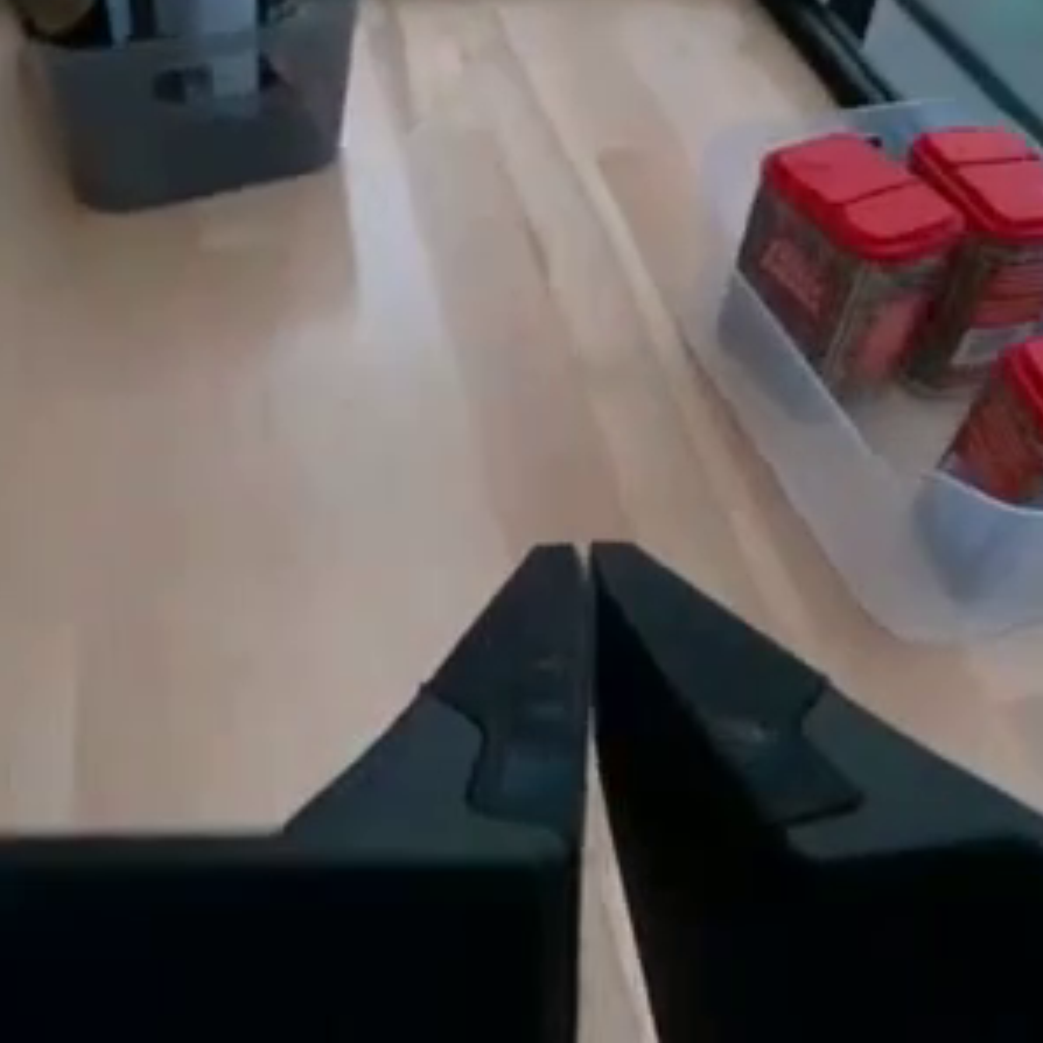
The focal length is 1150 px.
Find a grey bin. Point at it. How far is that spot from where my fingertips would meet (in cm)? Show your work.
Where the fingertips would meet: pixel (580, 611), depth ≈ 10.9 cm
Grey bin: pixel (166, 145), depth ≈ 48.9 cm
Ahead = object depth - fingertip depth = 48.9 - 10.9 = 38.0 cm
Right of the fingertips ≈ -13.9 cm
Down from the fingertips ≈ -13.4 cm
Distance = √(ahead² + right² + down²) = √(38.0² + (-13.9)² + (-13.4)²) = 42.6 cm
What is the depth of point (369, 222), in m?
0.51
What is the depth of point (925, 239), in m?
0.39
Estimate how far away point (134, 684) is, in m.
0.35
